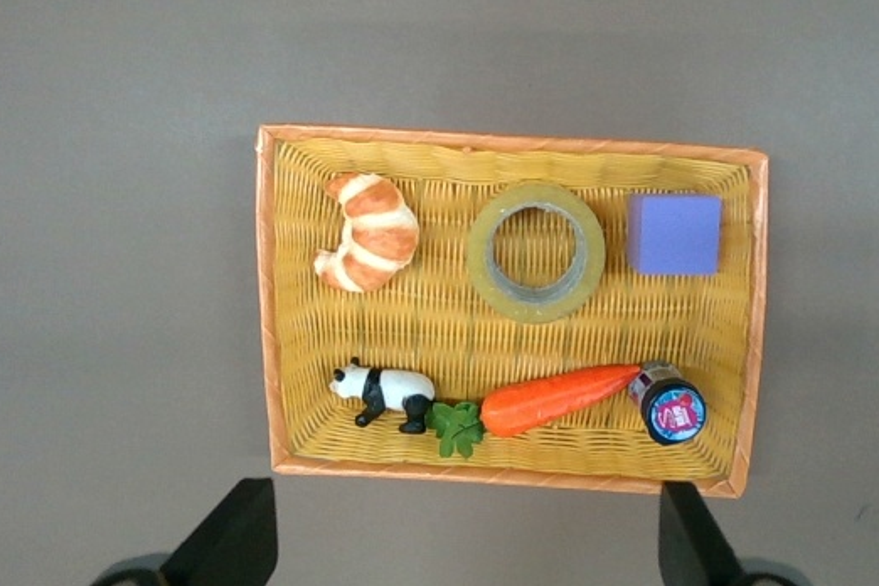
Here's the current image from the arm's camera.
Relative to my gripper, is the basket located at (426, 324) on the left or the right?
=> left
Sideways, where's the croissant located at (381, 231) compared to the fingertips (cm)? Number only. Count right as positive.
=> -9.1
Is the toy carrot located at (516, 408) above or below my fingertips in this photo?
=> above
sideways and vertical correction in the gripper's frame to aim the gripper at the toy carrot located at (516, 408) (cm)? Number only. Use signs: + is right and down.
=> 1.6, 8.7
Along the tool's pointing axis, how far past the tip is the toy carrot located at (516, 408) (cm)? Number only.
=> 38.8
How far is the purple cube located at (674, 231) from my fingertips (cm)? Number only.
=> 37.7
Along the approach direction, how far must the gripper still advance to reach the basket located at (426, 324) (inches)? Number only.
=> 16.4
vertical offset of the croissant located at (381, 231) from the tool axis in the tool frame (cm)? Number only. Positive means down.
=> -6.4
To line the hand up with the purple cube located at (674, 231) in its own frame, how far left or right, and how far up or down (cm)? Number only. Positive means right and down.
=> 13.7, -6.4
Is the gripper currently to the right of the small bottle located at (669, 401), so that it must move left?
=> no
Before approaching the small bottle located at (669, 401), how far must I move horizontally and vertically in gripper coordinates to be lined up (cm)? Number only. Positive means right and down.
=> 13.3, 6.5
